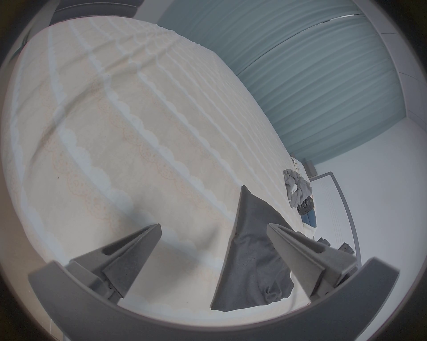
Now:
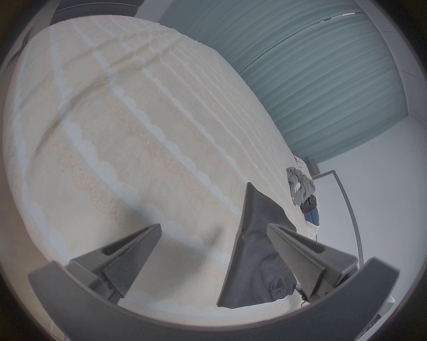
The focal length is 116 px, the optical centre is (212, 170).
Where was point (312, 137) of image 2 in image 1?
[310, 139]
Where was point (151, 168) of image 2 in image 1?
[144, 174]
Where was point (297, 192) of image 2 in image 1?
[294, 194]
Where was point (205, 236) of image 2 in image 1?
[198, 240]
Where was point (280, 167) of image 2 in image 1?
[276, 169]
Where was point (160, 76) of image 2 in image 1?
[155, 80]
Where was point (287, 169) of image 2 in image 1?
[284, 171]
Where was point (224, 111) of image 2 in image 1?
[220, 114]
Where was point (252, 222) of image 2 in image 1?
[246, 226]
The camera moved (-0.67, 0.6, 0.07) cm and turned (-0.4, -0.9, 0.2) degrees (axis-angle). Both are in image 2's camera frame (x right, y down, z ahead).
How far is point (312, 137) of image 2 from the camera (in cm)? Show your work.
Match in image 1: (310, 139)
Lens distortion: too large to triangulate
Estimated depth ≈ 126.7 cm
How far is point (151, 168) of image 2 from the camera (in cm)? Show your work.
Match in image 1: (144, 174)
Lens distortion: too large to triangulate
Estimated depth ≈ 11.7 cm
